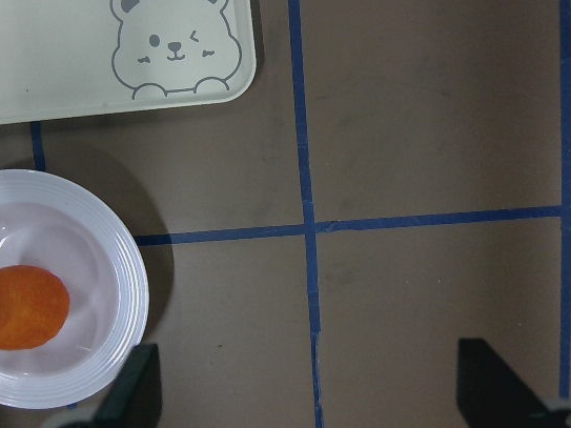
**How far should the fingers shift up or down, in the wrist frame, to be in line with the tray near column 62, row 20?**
up 0.164 metres

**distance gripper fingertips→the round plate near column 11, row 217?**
0.377 metres

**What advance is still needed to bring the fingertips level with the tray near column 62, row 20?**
0.293 metres

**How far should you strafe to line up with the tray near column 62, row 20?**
left 0.196 metres

